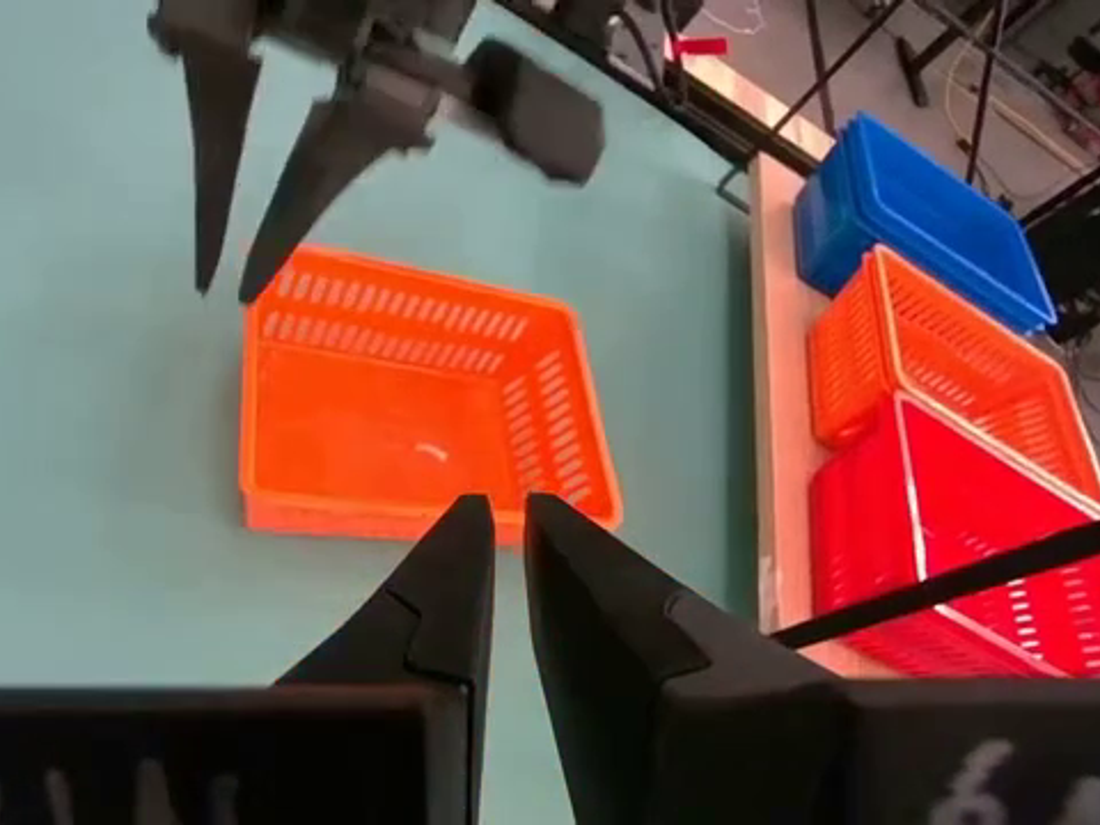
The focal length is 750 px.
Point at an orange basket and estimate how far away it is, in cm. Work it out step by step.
Position in the image: (929, 331)
Edge pixels: (808, 335), (1072, 397)
Size in the image = sqrt((1072 - 808)^2 + (397 - 335)^2) = 271 px
Real size: about 15.4 cm
Distance from the camera = focal length * real size / size in the image = 750 * 15.4 / 271 = 42.6 cm
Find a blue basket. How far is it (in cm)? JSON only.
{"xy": [975, 237], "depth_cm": 53.0}
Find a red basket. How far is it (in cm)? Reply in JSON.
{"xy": [913, 505], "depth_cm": 30.7}
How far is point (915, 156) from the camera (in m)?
0.503
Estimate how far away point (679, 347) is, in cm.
47.0
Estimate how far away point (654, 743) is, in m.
0.058
